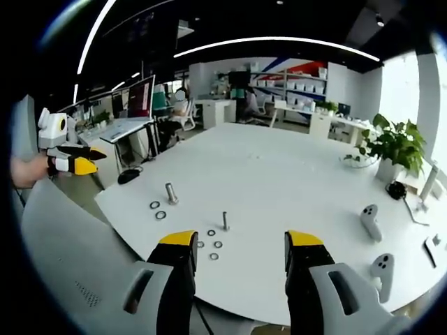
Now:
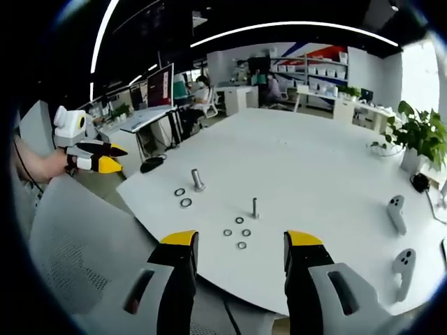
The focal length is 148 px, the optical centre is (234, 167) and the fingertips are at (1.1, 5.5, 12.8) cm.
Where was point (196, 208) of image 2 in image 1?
[170, 220]
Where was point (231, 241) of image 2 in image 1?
[204, 252]
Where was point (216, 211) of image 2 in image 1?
[189, 224]
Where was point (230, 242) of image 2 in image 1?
[202, 253]
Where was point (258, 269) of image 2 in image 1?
[231, 278]
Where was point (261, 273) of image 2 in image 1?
[235, 282]
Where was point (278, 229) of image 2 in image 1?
[250, 240]
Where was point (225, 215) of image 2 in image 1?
[198, 227]
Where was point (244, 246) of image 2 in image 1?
[216, 257]
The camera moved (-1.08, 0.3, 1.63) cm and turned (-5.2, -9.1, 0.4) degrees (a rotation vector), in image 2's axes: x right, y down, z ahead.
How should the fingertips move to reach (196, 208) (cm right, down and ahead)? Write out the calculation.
Match in image 1: (170, 220)
Lens distortion: too large to triangulate
Estimated depth ≈ 36.1 cm
Right of the camera ≈ -9.7 cm
Down from the camera ≈ 10.5 cm
Offset = (right, down, depth) − fingertips = (-9.7, 10.5, 36.1) − (1.1, 5.5, 12.8) = (-10.8, 5.0, 23.3) cm
Between the fingers? no
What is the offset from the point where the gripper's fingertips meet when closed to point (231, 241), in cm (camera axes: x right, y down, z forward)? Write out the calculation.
Match in image 1: (204, 252)
Lens distortion: too large to triangulate
Estimated depth ≈ 27.8 cm
Right of the camera ≈ -0.6 cm
Down from the camera ≈ 15.2 cm
Offset = (right, down, depth) − fingertips = (-0.6, 15.2, 27.8) − (1.1, 5.5, 12.8) = (-1.7, 9.7, 15.0) cm
Between the fingers? no
